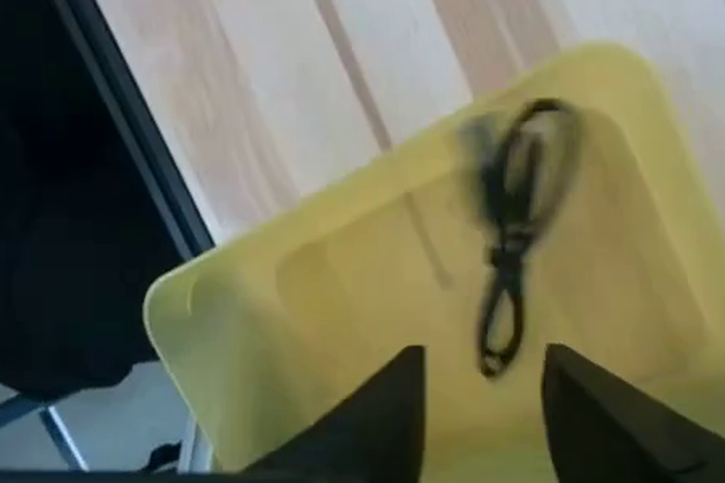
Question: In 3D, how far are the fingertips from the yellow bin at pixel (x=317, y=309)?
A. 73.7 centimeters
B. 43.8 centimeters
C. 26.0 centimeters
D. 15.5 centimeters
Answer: D.

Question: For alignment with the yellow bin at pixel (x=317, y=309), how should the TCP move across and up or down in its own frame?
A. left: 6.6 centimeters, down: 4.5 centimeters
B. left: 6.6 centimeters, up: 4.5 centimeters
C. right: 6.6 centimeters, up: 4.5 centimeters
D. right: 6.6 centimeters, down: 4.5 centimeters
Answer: A.

